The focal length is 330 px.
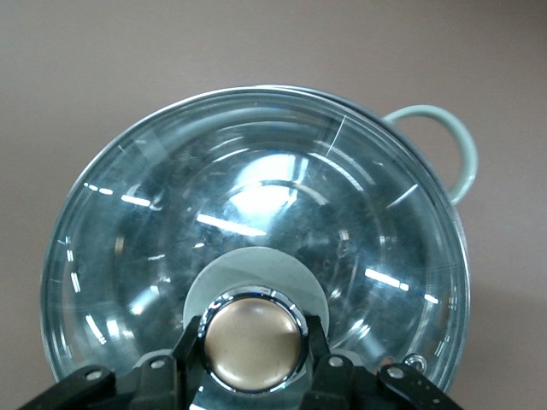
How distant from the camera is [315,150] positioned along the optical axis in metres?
0.195

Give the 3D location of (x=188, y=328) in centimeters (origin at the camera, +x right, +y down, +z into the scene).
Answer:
(-3.8, 5.3, 14.5)

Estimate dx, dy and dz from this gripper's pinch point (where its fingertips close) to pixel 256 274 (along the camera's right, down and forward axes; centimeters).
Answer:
(0.0, -2.9, 0.5)

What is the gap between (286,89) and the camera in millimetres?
173

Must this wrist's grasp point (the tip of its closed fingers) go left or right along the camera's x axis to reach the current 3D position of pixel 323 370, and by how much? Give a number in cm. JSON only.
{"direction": "right", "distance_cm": 2.6}

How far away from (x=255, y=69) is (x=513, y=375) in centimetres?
41.1

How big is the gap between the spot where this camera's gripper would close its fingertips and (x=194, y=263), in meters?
0.068

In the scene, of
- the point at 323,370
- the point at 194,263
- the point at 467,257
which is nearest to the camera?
the point at 323,370

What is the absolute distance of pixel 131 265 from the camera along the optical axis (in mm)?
209

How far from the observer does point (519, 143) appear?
0.325 metres

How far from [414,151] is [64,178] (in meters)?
0.319

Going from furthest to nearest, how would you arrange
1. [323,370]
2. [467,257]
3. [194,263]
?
[194,263] → [467,257] → [323,370]

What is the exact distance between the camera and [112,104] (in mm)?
318

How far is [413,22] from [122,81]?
0.929 ft

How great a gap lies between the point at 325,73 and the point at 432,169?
180 mm

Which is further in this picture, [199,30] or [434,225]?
[199,30]

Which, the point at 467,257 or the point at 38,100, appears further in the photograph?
the point at 38,100

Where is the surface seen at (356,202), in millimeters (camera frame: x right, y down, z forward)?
(49, -4, 201)

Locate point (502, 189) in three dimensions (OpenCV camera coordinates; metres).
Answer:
(0.228, -0.020, 0.330)

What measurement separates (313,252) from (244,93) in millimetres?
101

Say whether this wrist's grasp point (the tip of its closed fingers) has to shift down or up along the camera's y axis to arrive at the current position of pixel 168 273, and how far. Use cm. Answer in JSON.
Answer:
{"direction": "up", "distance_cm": 2.0}

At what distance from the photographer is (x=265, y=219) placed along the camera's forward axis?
0.204m

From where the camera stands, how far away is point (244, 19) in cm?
31.0

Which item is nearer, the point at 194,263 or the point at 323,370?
the point at 323,370

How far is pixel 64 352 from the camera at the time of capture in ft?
0.623

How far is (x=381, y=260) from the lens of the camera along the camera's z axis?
20.2 centimetres

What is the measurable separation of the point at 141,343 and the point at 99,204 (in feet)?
0.297
